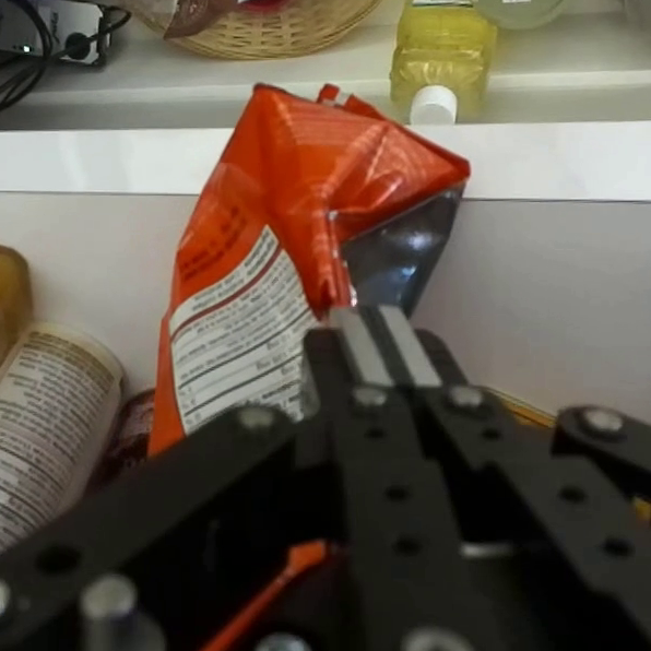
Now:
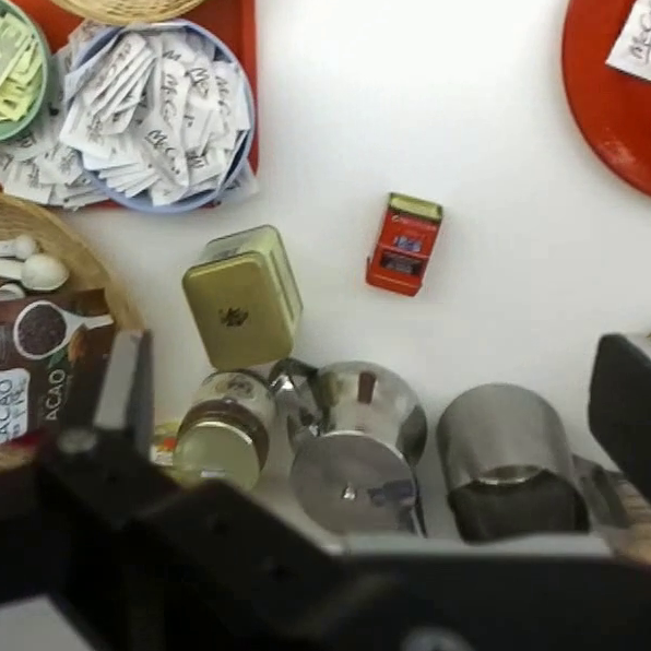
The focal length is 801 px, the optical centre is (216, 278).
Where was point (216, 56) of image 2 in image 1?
out of view
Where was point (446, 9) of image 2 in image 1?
out of view
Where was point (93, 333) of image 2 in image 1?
out of view
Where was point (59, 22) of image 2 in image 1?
out of view
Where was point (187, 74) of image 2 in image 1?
out of view
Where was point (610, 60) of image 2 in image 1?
out of view
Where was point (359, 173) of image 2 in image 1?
out of view
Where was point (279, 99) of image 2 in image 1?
out of view
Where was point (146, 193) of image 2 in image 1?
out of view
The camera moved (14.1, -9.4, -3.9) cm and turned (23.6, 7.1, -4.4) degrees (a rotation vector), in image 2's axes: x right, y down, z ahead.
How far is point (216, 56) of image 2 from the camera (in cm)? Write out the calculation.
Same point in image 1: out of view, so can't triangulate
Estimated depth ~ 58.9 cm
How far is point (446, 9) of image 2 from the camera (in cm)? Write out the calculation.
Same point in image 1: out of view, so can't triangulate
Estimated depth ~ 61.4 cm
